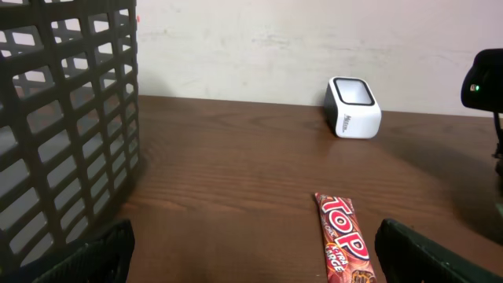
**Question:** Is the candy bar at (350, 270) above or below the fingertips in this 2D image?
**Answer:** below

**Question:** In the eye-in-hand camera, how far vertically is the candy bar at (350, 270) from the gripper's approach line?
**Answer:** down 151 millimetres

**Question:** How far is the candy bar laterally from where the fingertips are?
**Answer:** right 96 millimetres

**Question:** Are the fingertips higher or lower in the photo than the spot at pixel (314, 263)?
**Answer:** higher

